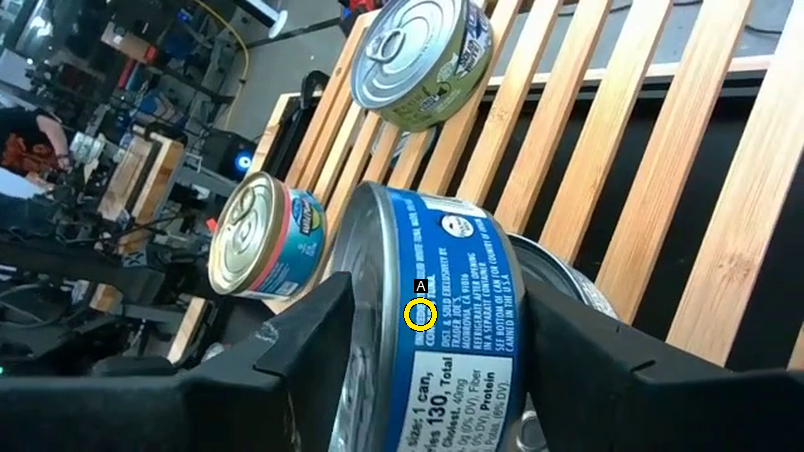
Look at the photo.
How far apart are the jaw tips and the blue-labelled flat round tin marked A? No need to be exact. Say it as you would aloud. one inch
